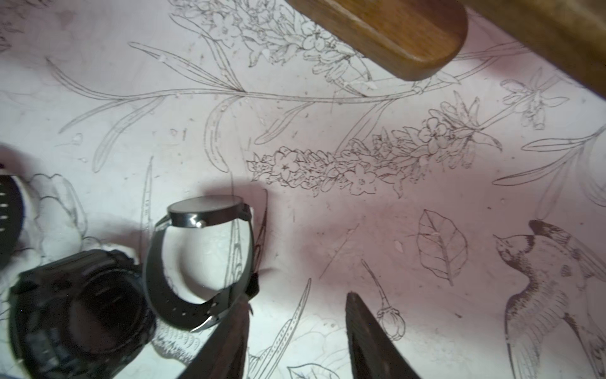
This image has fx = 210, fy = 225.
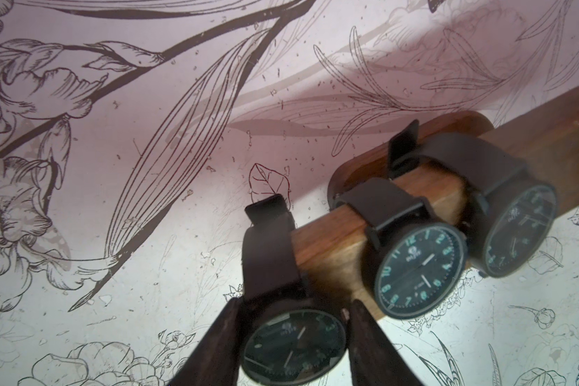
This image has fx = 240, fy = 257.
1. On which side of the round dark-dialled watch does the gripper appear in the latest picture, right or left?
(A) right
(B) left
B
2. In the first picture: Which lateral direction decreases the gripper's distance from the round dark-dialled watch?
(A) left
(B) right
A
